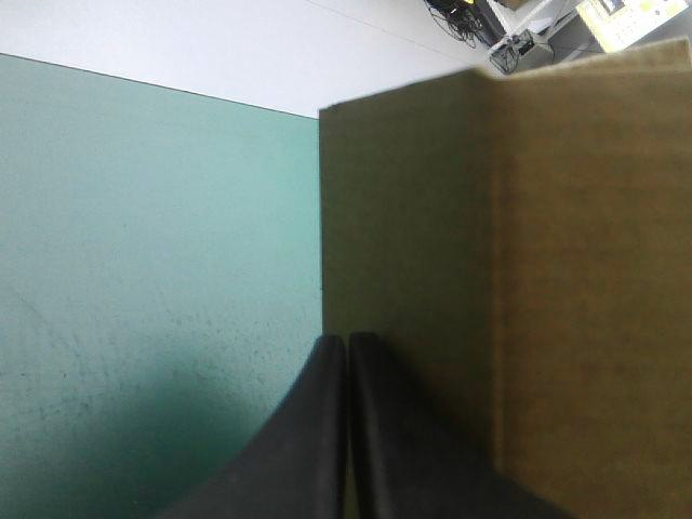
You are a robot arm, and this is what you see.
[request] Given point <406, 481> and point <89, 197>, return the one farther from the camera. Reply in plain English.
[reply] I'd go with point <89, 197>.
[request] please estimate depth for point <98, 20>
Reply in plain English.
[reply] Close to 583 millimeters.
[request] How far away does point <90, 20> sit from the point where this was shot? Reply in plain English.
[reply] That's 574 millimeters.
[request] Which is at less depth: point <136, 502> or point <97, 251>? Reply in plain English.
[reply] Point <136, 502> is nearer.
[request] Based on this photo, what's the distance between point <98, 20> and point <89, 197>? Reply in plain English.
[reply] approx 228 millimeters
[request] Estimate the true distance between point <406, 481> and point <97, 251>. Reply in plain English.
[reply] About 446 millimeters.
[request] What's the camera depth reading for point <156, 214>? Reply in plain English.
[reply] Its depth is about 512 millimeters.
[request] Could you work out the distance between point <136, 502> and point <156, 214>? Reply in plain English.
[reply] approx 248 millimeters
